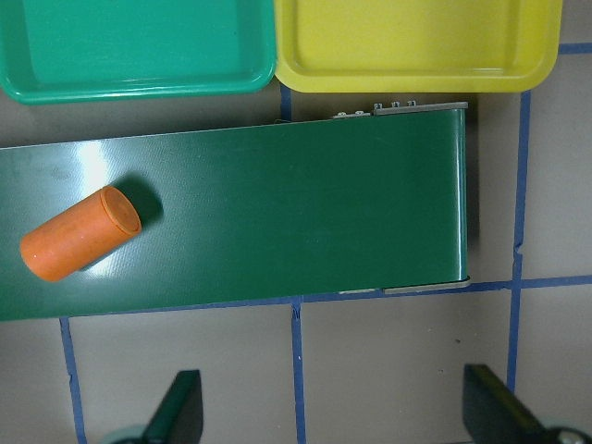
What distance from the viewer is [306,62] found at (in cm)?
40.8

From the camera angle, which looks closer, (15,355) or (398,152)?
(398,152)

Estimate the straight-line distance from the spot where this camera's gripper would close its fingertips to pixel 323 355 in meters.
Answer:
0.33

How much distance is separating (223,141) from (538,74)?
11.55 inches

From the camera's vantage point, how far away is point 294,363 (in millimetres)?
471

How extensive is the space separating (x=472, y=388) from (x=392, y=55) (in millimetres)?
347

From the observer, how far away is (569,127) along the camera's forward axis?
0.43 m

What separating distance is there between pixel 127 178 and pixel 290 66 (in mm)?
174

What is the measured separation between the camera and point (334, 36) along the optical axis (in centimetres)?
40.5

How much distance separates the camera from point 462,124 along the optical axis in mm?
362

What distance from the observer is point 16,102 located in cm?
40.7

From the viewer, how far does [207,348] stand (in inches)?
18.27

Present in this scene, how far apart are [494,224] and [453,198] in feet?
0.35

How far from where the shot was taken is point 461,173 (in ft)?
1.21

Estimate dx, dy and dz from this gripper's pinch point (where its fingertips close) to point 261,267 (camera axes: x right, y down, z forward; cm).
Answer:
(-4.6, -1.7, 21.8)

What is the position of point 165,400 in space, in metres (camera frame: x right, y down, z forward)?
(-0.040, 0.053, 0.124)

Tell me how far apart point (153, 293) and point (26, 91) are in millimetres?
217

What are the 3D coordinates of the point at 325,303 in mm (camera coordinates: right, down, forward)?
(25, 91, 458)

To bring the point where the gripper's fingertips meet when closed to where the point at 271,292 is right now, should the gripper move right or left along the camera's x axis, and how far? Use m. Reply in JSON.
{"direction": "left", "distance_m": 0.038}

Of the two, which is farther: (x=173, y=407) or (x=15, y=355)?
(x=15, y=355)

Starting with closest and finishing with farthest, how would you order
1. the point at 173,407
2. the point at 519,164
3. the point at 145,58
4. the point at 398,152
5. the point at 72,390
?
the point at 173,407, the point at 398,152, the point at 145,58, the point at 519,164, the point at 72,390

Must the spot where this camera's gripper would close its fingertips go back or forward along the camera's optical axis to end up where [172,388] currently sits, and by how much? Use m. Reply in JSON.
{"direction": "back", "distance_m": 0.028}

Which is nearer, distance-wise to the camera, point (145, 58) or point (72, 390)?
point (145, 58)

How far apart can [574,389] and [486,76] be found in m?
0.38

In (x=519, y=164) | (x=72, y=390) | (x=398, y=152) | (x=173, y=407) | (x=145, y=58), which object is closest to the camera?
(x=173, y=407)

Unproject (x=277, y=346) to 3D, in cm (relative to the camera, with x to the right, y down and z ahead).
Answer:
(-2.6, 13.9, 46.6)

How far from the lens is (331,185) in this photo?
0.37 meters
